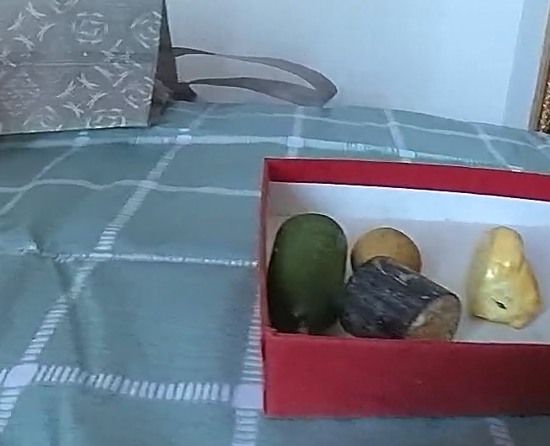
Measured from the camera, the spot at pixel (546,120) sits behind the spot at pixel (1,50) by 215 mm.
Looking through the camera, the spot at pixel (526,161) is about 540 mm away.
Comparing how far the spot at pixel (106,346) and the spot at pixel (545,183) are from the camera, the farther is the spot at pixel (545,183).
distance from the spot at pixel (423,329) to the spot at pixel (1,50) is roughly 464 mm
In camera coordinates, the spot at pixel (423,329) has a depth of 219 mm.
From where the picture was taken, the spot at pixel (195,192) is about 413 mm away.
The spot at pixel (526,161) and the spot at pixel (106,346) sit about 428 mm from each other.
